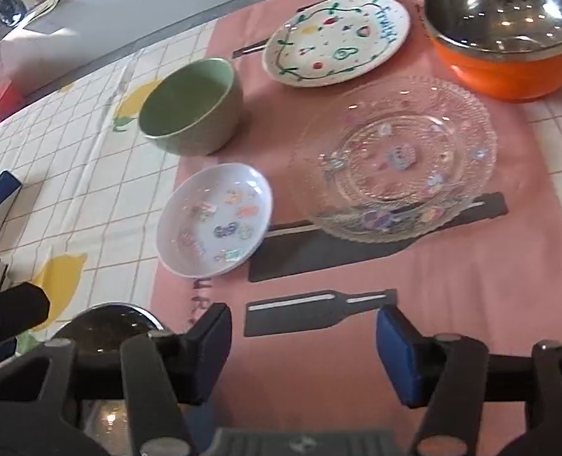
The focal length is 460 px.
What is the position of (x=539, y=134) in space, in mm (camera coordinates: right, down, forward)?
(179, -64, 288)

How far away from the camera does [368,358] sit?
0.257 meters

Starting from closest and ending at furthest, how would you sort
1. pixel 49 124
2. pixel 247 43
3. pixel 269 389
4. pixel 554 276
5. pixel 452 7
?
pixel 554 276 → pixel 269 389 → pixel 452 7 → pixel 247 43 → pixel 49 124

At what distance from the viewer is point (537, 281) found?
0.238 m

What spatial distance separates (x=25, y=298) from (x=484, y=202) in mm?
258

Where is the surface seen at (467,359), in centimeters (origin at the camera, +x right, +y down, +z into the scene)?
(3.5, 2.5, 8.2)

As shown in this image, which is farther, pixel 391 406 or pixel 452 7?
pixel 452 7

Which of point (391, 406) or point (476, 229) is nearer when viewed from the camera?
point (391, 406)

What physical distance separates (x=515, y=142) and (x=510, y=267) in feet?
0.319

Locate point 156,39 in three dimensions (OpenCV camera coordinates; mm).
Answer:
(-455, -675, 1568)

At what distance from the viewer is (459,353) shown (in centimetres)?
8.5

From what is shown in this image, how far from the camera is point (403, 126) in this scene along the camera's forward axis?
0.340 meters

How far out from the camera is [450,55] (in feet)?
0.932

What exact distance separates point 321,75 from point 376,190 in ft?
0.465

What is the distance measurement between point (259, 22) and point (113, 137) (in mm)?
214

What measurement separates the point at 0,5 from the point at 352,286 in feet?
6.575

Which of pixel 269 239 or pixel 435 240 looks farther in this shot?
pixel 269 239

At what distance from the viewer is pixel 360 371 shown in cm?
25.5

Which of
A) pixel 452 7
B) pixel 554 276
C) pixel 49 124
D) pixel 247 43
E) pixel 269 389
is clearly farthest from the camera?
pixel 49 124

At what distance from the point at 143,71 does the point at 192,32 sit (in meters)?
0.085

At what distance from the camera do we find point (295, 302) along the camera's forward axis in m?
0.297

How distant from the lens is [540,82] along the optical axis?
0.265 m

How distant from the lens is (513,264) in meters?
0.250
